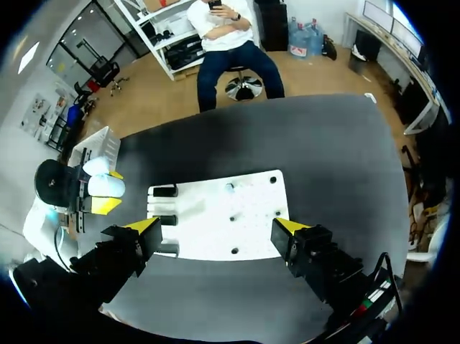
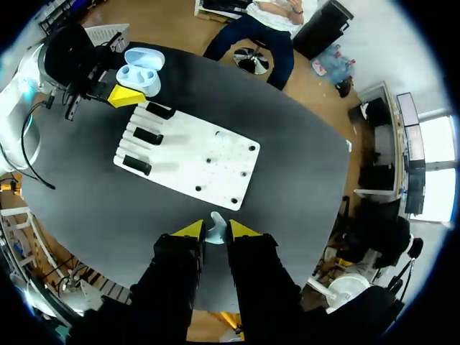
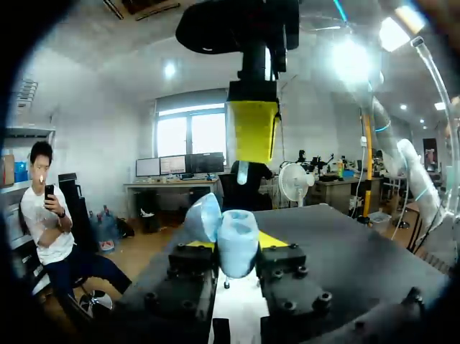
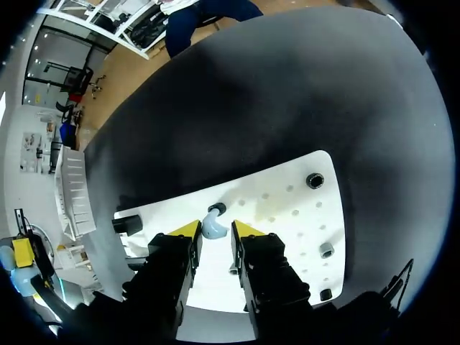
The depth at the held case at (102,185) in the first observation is 12.7 cm.
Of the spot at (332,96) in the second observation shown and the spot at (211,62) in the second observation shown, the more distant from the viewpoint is the spot at (332,96) in the second observation shown.
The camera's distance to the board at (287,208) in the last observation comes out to 10.7 cm.
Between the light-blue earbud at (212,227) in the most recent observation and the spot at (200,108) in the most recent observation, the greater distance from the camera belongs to the spot at (200,108) in the most recent observation.
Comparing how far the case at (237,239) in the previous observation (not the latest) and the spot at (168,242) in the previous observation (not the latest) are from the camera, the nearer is the case at (237,239) in the previous observation (not the latest).
